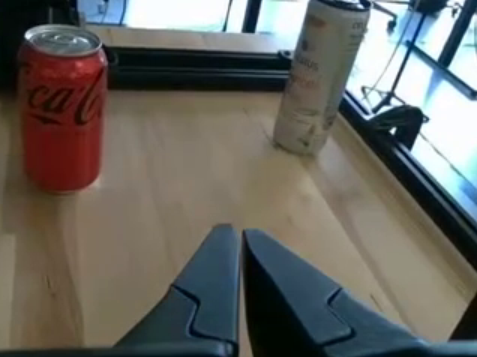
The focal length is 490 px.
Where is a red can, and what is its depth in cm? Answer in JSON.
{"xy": [63, 65], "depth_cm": 33.8}
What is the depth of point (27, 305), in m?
0.32
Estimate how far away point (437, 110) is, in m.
2.76
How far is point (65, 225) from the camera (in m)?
0.38
